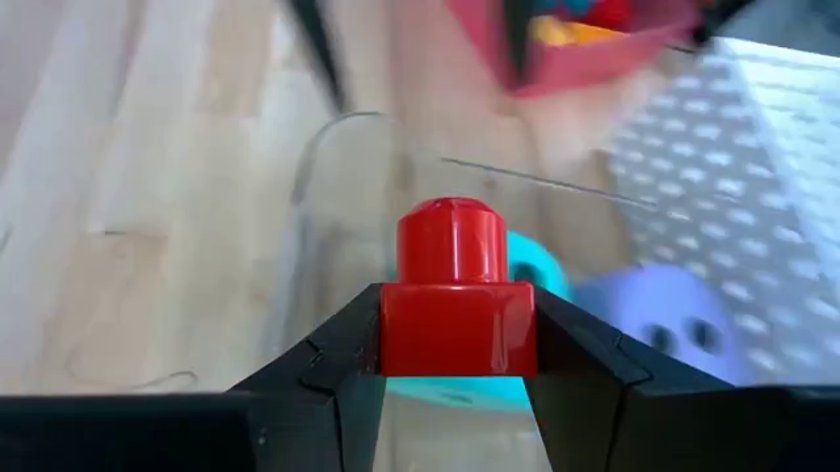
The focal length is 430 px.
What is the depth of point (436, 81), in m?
0.354
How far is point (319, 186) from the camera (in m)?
0.289
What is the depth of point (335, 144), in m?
0.305
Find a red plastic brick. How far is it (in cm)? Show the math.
Pixel: (458, 295)
Opposite edges: (458, 197), (458, 375)
Span in the image = 375 - 197 = 178 px
Physical span ≈ 4.0 cm
Depth = focal length * physical span / span in the image = 430 * 4.0 / 178 = 9.7 cm
